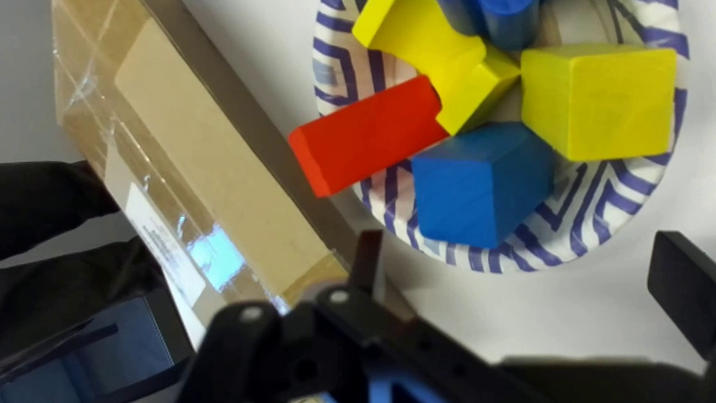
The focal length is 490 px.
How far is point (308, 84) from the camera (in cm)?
27.1
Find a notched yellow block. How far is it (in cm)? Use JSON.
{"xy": [425, 25], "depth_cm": 18.9}
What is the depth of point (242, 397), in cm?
8.3
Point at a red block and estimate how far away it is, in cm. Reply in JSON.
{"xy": [370, 135], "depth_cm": 18.9}
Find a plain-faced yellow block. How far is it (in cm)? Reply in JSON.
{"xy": [614, 103], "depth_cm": 13.2}
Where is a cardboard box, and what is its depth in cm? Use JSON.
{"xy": [189, 131], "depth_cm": 23.5}
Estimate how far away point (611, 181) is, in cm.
16.8
